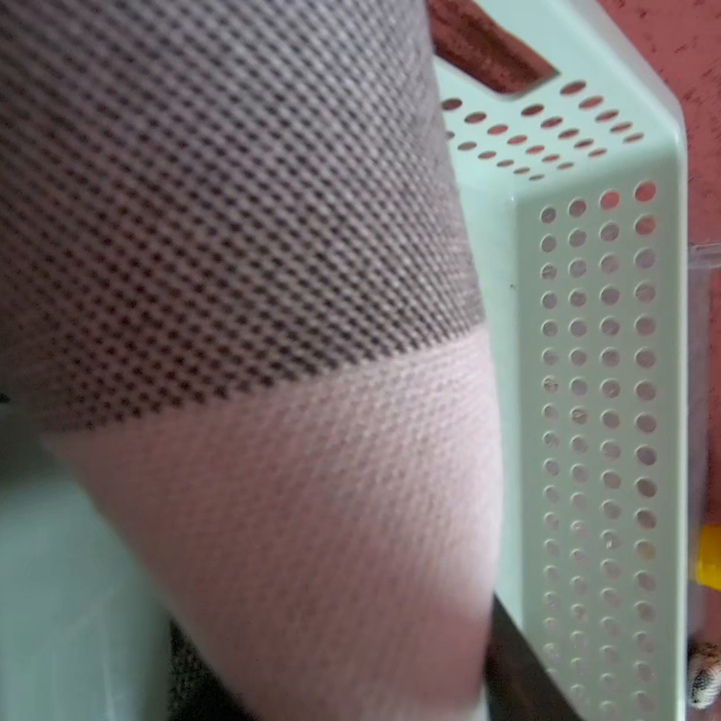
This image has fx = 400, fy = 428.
After exchanging the two side halves of this picture, would the right half contain the part of the basket at pixel (608, 411)? Answer: no
In a 1x2 grid whose cells are indexed by decreasing x, which cell contains the basket at pixel (608, 411), column 1 or column 0? Answer: column 0
